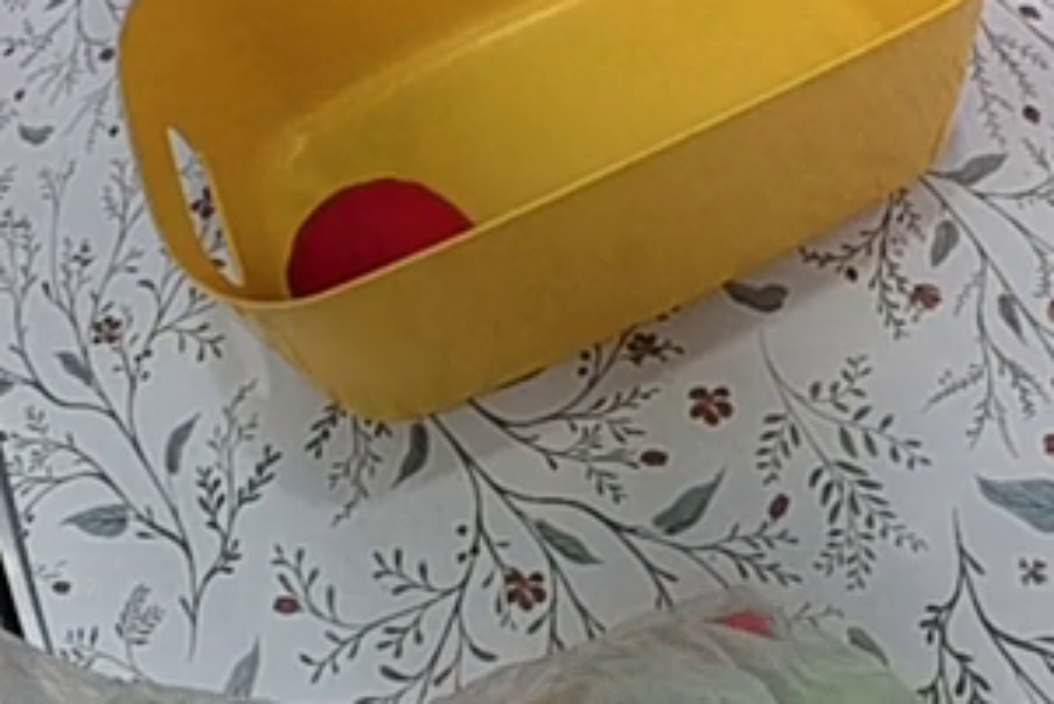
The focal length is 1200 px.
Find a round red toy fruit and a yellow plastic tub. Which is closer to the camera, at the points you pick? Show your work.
Round red toy fruit: at (372, 225), depth ≈ 42.1 cm
Yellow plastic tub: at (600, 5), depth ≈ 54.1 cm
Compare the depths: 42.1 < 54.1
Closer: round red toy fruit
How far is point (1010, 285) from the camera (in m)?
0.438
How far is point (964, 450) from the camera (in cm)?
41.2
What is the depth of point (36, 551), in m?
0.463
